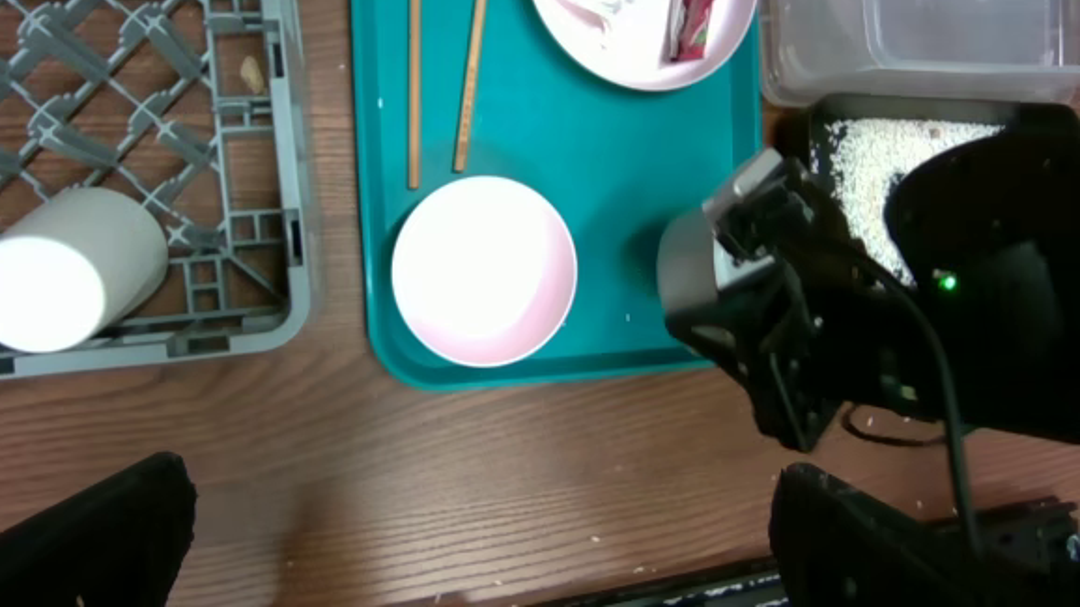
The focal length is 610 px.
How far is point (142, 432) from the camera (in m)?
0.38
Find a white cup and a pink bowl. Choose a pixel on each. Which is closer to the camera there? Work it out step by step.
White cup: pixel (73, 268), depth ≈ 27.2 cm
Pink bowl: pixel (484, 264), depth ≈ 41.2 cm
Depths: 27.2 < 41.2
Answer: white cup
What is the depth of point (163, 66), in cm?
37.6
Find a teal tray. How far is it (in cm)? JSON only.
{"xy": [625, 152], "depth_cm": 45.2}
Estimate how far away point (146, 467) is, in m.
0.09
